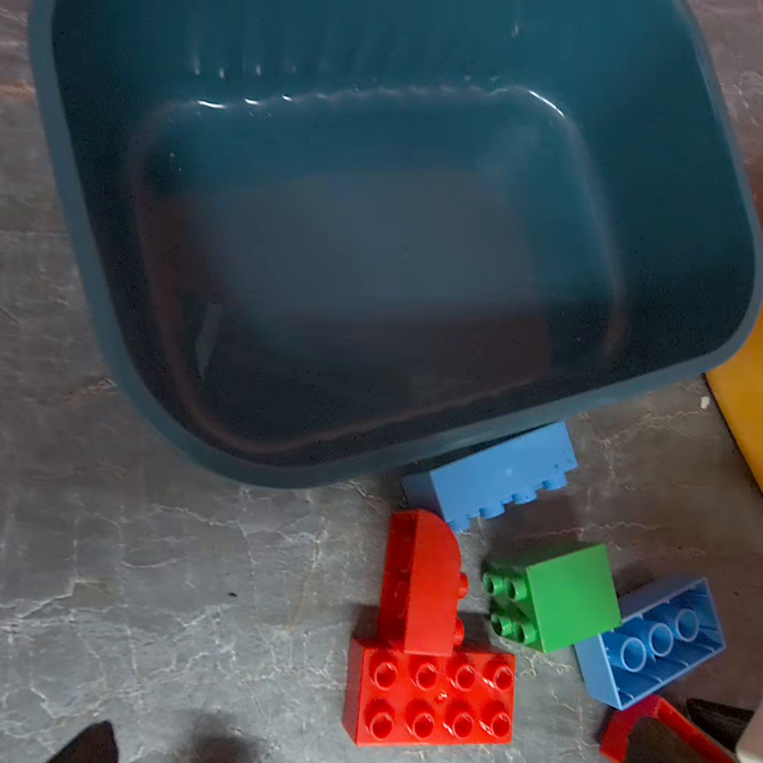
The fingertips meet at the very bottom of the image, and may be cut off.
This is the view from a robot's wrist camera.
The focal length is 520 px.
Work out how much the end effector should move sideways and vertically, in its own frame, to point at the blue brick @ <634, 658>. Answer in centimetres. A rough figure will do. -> 12 centimetres right, 9 centimetres down
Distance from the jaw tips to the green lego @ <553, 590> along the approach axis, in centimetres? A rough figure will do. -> approximately 10 centimetres
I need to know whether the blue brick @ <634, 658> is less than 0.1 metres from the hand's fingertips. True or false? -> false
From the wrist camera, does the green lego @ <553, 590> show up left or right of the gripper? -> right
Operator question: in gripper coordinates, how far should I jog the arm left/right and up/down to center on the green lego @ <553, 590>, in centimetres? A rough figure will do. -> 7 centimetres right, 5 centimetres down
